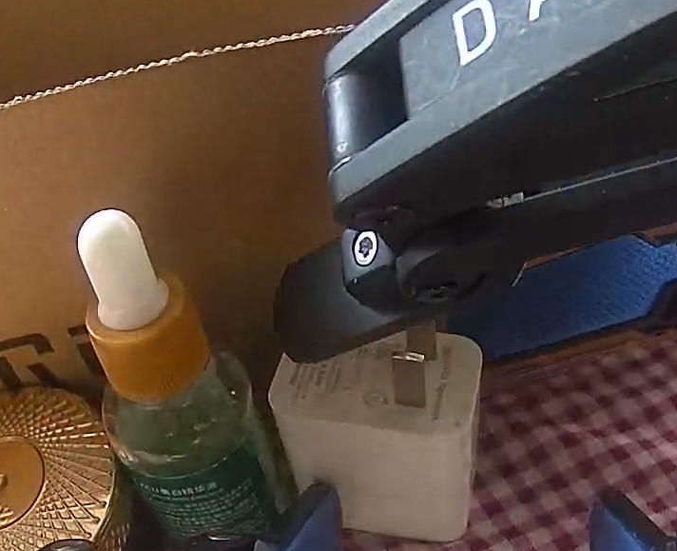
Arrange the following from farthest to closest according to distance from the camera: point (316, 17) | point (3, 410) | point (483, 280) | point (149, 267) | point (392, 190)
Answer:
point (316, 17) → point (3, 410) → point (149, 267) → point (483, 280) → point (392, 190)

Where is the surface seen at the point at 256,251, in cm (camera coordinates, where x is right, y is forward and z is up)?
(-1.7, 14.6, 0.5)

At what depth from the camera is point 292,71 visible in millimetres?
121

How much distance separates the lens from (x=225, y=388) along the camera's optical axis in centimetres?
13.4

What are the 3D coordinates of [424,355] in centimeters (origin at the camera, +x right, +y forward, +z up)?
(1.7, 14.1, -1.6)

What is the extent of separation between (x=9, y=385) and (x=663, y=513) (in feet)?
0.534

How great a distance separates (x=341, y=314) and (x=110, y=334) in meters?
0.040

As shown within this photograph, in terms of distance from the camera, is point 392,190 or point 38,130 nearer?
point 392,190

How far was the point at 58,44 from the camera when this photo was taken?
300 millimetres

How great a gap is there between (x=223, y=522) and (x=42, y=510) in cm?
3.9

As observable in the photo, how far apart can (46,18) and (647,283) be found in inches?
11.14

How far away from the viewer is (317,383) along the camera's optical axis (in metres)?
0.143

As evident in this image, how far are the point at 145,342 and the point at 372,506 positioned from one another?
0.221 feet

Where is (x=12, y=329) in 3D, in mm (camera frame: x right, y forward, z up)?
(-73, 147, -10)

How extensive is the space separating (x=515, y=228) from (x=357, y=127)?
24 mm

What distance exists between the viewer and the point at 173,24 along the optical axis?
307mm

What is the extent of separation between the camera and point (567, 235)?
0.080 m

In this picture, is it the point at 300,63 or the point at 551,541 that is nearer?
the point at 300,63

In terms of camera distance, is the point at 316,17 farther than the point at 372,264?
Yes

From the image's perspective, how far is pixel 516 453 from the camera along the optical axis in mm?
175

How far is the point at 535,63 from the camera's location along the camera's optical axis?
0.049m

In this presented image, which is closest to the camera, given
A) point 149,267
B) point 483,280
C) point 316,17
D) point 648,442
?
point 483,280

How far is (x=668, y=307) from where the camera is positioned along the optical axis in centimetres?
12.0
